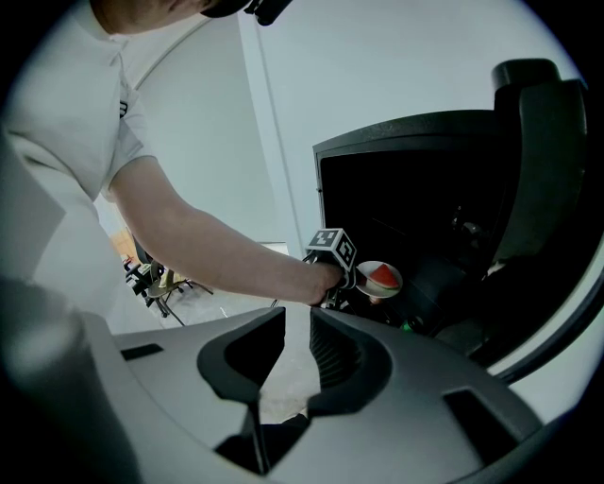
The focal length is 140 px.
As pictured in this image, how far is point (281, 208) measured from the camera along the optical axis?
2.732 feet

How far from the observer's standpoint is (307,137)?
2.009ft

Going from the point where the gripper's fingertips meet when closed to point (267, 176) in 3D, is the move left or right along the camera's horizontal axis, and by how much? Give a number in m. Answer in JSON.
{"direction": "left", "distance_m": 0.221}

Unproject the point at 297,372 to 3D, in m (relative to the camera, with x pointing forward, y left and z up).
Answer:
(0.724, 0.030, -0.855)

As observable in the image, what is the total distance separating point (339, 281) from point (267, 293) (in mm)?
142

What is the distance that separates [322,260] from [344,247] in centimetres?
5.1

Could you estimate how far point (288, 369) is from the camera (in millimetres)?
746

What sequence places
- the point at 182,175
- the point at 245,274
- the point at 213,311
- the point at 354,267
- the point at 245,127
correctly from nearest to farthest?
1. the point at 245,274
2. the point at 354,267
3. the point at 245,127
4. the point at 182,175
5. the point at 213,311

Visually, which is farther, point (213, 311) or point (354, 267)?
point (213, 311)

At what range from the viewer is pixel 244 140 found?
76.7 centimetres

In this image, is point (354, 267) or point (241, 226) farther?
point (241, 226)

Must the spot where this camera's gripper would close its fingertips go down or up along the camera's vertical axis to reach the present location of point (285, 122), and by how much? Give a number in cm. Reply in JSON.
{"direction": "up", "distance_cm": 63.9}

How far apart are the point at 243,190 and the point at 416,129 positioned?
104.7 centimetres

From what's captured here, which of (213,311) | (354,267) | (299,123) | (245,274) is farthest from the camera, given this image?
(213,311)

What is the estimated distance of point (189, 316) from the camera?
4.025 ft

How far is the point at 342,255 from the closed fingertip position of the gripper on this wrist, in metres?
0.174

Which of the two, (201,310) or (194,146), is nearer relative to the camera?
(194,146)

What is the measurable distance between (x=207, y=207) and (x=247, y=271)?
1.235 meters

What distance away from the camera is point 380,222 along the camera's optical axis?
40.8 cm

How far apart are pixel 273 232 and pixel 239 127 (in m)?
0.772

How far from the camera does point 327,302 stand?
260mm

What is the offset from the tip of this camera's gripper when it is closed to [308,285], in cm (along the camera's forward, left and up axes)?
(11.7, -1.6, -2.1)

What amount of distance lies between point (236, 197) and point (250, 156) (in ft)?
1.054

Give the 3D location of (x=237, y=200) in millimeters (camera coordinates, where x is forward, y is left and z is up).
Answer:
(1007, 494, 300)

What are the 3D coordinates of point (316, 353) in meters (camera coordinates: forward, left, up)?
(0.090, -0.011, -0.084)

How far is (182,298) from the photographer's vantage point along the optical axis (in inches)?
55.20

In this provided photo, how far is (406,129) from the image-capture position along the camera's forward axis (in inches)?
3.99
